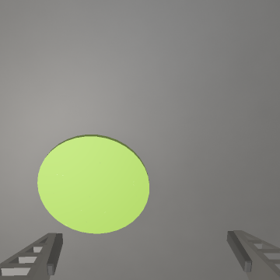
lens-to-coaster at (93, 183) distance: 26 cm.
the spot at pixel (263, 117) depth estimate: 24 cm.
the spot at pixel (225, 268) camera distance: 30 cm.
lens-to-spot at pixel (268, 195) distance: 27 cm.
